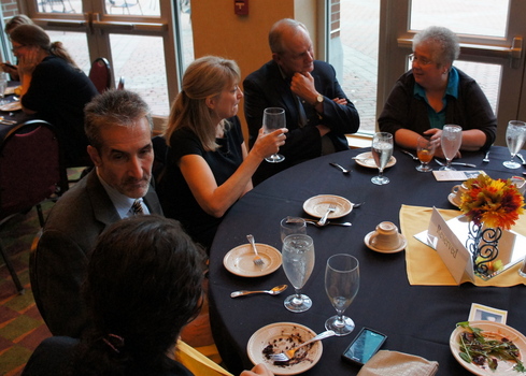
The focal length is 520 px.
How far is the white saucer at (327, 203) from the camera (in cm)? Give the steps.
Edges: (303, 205), (353, 208)
Physical span across the line of sight ≈ 18.7 cm
Apparent span = √((353 − 303)² + (208 − 205)²) = 50 px
Depth = focal length × physical span ÷ apparent span = 520 × 18.7 ÷ 50 = 194.5 cm
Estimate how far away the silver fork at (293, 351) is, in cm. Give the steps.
Edges: (272, 361), (335, 333)
Physical span across the line of sight ≈ 16.8 cm
Apparent span = √((335 − 272)² + (361 − 333)²) = 69 px
Depth = focal length × physical span ÷ apparent span = 520 × 16.8 ÷ 69 = 126.6 cm
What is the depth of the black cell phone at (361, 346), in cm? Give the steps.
Edges: (376, 331), (351, 362)
Physical span across the line of sight ≈ 9.7 cm
Apparent span = √((376 − 351)² + (362 − 331)²) = 40 px
Depth = focal length × physical span ÷ apparent span = 520 × 9.7 ÷ 40 = 126.1 cm
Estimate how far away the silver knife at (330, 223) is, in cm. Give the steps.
Edges: (305, 222), (351, 225)
Physical span across the line of sight ≈ 16.1 cm
Apparent span = √((351 − 305)² + (225 − 222)²) = 46 px
Depth = focal length × physical span ÷ apparent span = 520 × 16.1 ÷ 46 = 182.0 cm
